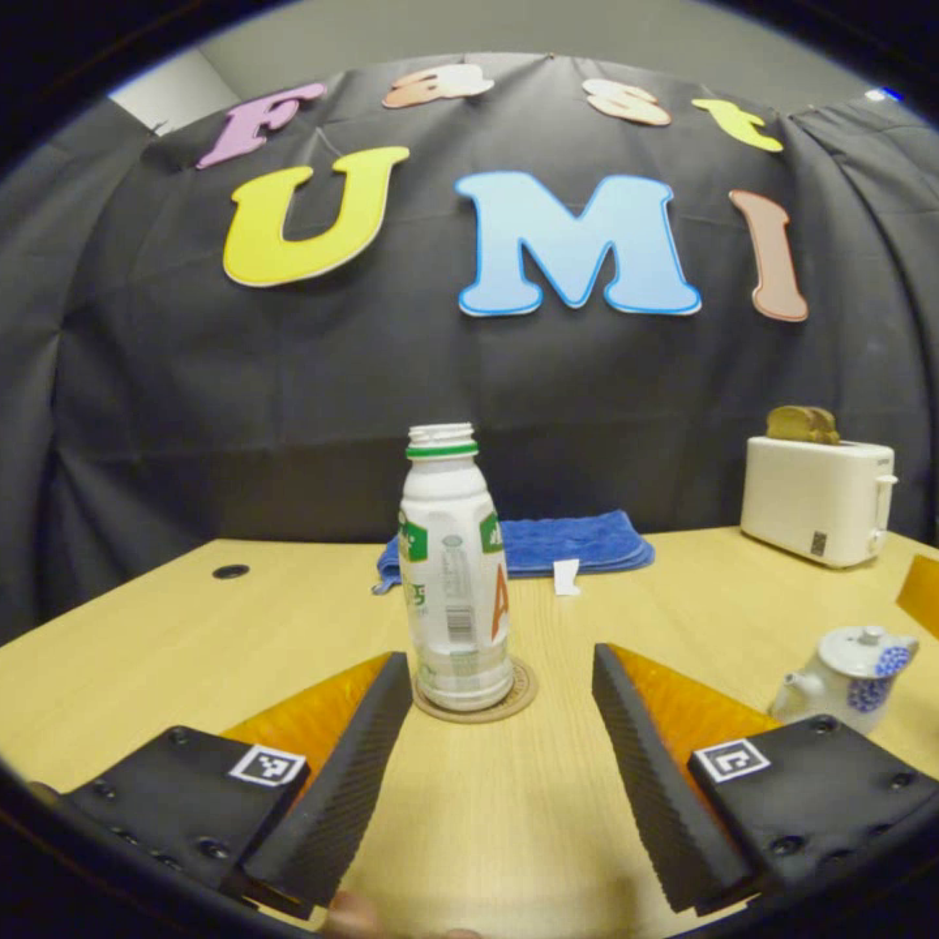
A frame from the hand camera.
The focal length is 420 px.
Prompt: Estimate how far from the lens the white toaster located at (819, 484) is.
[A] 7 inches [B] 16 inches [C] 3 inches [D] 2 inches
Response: B

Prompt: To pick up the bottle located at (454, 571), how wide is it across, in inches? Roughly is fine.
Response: 2 inches.

